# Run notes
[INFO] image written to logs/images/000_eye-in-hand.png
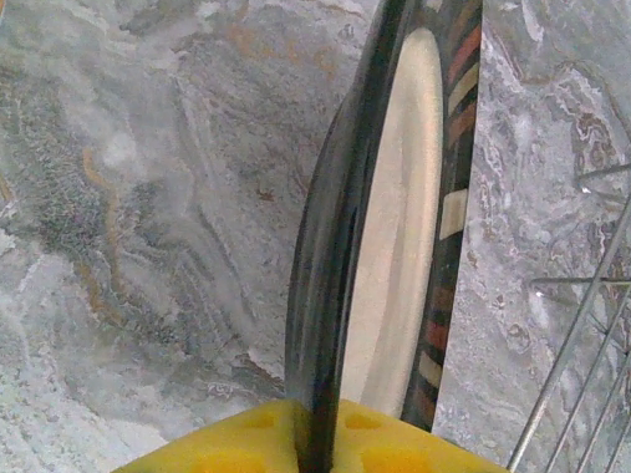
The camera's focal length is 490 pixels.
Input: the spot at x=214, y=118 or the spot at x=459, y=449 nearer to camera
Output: spot at x=459, y=449
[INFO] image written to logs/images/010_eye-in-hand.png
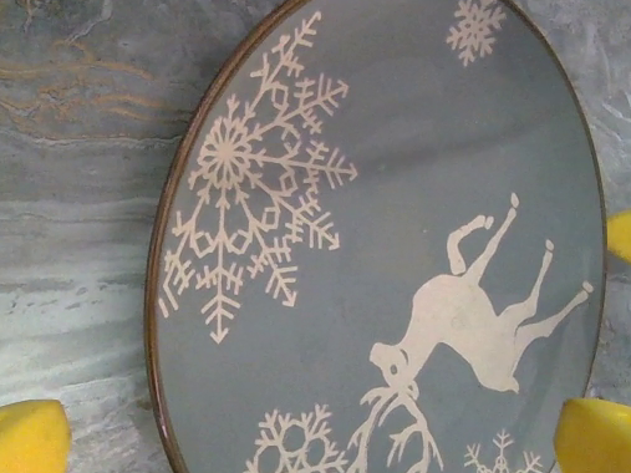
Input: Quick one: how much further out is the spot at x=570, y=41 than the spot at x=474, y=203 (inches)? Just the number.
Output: 2.2
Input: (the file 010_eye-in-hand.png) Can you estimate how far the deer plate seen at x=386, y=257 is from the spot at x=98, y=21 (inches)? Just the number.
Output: 4.4
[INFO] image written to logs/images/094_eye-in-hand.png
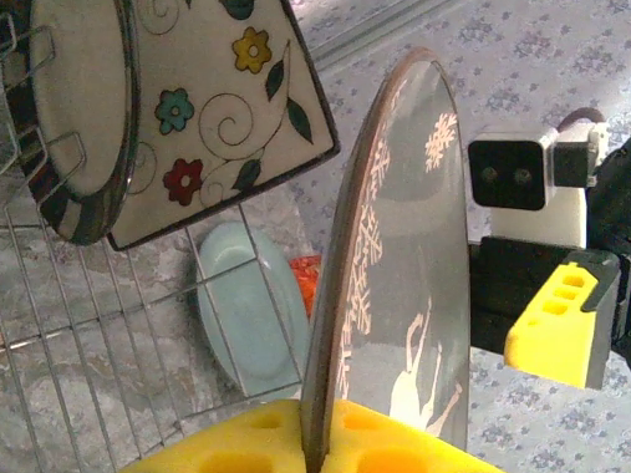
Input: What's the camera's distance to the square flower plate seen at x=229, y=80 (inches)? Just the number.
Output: 14.7
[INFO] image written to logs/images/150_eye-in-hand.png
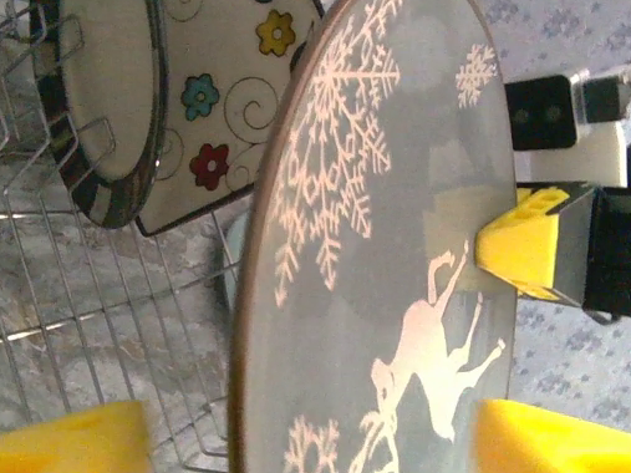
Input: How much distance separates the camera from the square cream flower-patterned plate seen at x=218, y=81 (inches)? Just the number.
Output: 15.3
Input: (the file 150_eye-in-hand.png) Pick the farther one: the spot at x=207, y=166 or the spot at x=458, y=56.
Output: spot at x=207, y=166
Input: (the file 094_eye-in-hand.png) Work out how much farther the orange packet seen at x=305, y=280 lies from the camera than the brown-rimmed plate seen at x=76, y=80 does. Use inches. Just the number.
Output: 14.7
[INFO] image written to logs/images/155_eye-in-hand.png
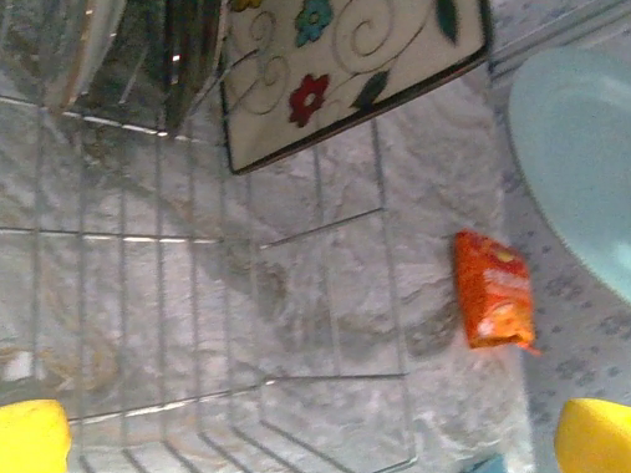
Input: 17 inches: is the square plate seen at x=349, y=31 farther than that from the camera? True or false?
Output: False.
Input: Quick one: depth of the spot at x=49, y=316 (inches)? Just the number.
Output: 11.9
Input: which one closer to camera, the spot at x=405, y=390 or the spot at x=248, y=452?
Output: spot at x=248, y=452
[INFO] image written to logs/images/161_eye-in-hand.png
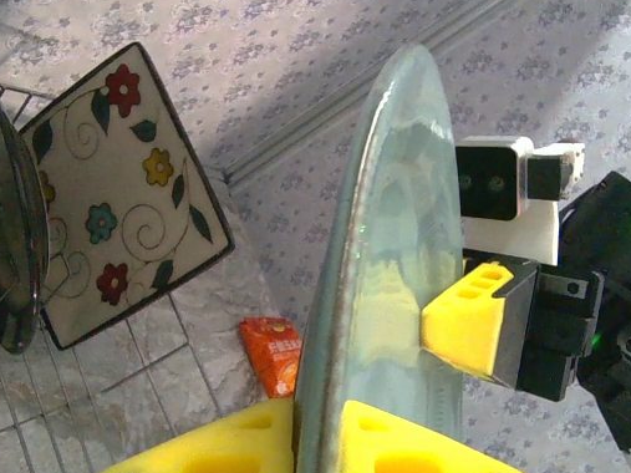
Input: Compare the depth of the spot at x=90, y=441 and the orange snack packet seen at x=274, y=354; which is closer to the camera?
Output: spot at x=90, y=441
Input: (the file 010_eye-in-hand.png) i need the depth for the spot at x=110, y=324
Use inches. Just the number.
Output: 5.0
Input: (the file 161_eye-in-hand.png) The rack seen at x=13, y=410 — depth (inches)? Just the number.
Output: 16.4
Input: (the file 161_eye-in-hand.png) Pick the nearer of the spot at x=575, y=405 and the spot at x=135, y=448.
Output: spot at x=135, y=448
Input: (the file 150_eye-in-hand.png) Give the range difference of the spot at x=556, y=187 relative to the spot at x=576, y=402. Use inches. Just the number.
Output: -20.7
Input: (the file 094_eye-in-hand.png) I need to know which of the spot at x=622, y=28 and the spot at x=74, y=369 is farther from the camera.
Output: spot at x=622, y=28
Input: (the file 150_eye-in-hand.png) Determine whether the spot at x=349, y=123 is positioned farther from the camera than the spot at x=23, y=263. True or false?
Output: False.
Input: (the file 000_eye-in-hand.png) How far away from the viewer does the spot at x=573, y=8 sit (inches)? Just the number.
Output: 13.0
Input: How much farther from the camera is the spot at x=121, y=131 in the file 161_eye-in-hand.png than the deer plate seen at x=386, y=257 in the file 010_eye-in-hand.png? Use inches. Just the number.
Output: 10.6
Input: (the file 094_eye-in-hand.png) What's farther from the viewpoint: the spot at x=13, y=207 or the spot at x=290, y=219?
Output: spot at x=290, y=219
